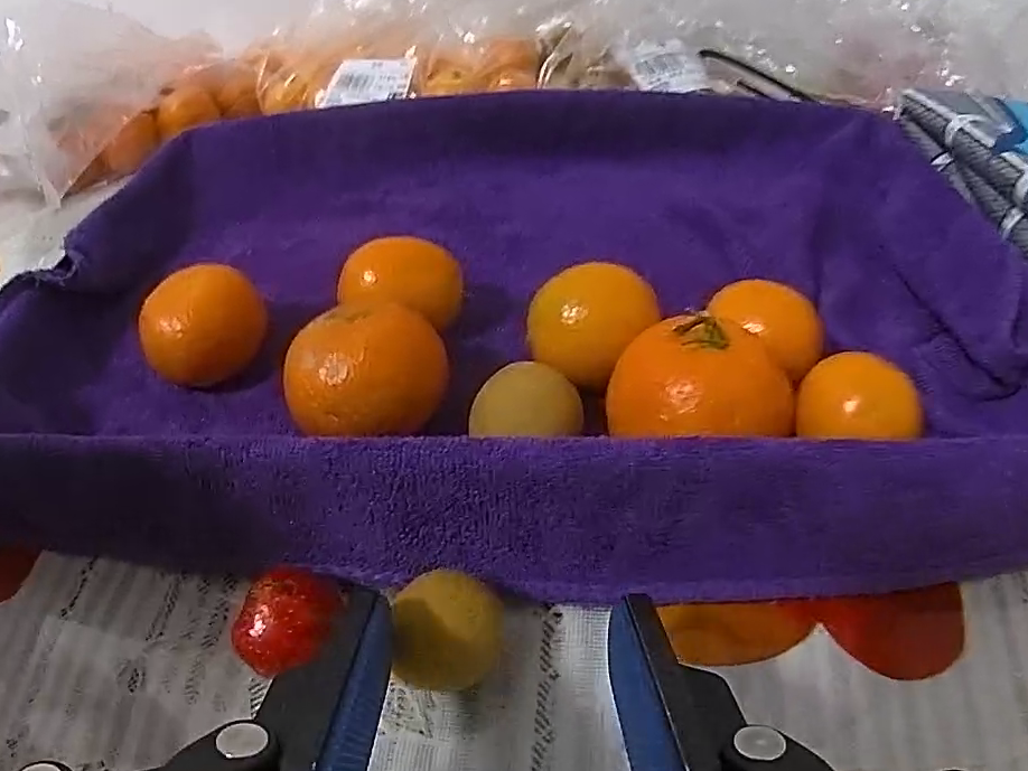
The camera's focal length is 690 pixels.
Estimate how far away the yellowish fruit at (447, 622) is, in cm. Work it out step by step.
Real size ≈ 2.4 cm
Opposite edges: (447, 570), (447, 689)
Size in pixels = 689 − 570 = 119 px
Depth = focal length × real size ÷ size in pixels = 690 × 2.4 ÷ 119 = 13.9 cm
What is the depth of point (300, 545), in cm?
14.4
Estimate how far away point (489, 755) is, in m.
0.126
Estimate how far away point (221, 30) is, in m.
0.400
